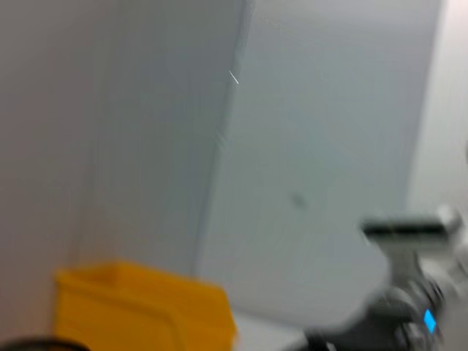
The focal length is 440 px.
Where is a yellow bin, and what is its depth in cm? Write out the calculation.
Location: (119, 306)
Opposite edges: (55, 306), (228, 306)
Span in the image = 228 - 55 = 173 px
Real span ~ 22.5 cm
Depth = focal length * real span / span in the image = 440 * 22.5 / 173 = 57.2 cm
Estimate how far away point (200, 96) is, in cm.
87.2
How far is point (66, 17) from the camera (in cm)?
52.6
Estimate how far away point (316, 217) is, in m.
0.897
